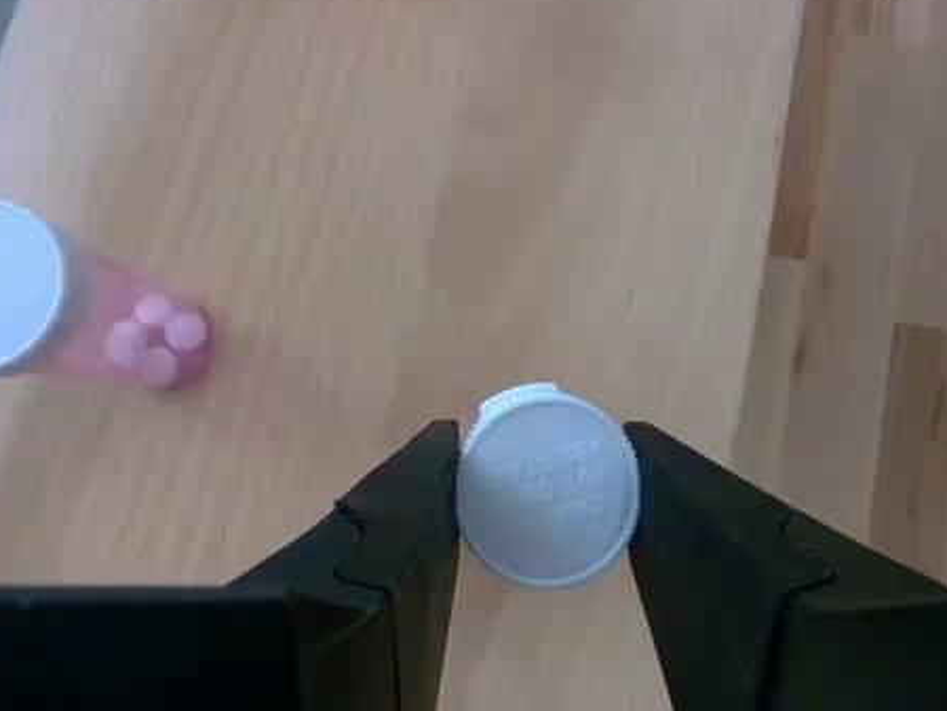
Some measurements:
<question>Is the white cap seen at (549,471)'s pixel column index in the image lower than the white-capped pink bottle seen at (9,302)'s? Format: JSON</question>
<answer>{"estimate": "no"}</answer>
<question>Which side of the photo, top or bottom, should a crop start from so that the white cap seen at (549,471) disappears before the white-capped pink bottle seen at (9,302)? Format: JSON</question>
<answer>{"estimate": "bottom"}</answer>
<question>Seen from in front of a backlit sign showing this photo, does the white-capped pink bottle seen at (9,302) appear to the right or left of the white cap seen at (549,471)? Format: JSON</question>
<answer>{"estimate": "left"}</answer>
